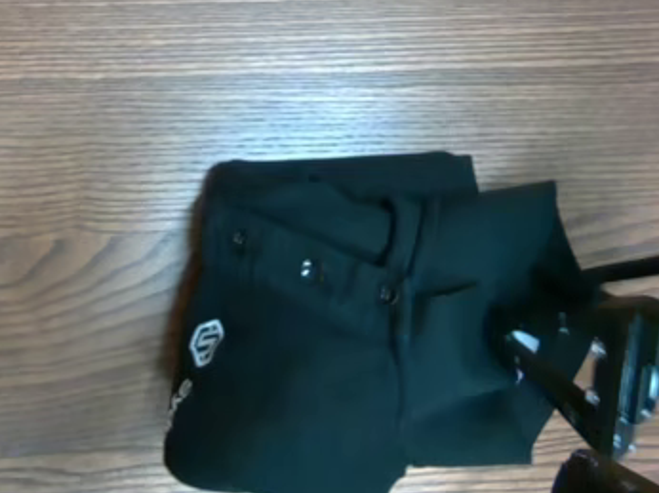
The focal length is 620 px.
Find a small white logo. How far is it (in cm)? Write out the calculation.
Position in the image: (210, 334)
Endpoints: (194, 363), (215, 320)
Size in the image = √((215 - 194)² + (363 - 320)²) = 48 px
Actual size ≈ 2.4 cm
Distance = focal length · actual size / size in the image = 620 · 2.4 / 48 = 31.0 cm
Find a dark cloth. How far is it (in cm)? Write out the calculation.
Position in the image: (366, 261)
Endpoints: (185, 311), (500, 363)
Size in the image = √((500 - 185)² + (363 - 311)²) = 319 px
Actual size ≈ 16.4 cm
Distance = focal length · actual size / size in the image = 620 · 16.4 / 319 = 31.9 cm
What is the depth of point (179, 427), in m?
0.298
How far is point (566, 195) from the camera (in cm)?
39.2
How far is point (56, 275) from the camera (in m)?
0.348
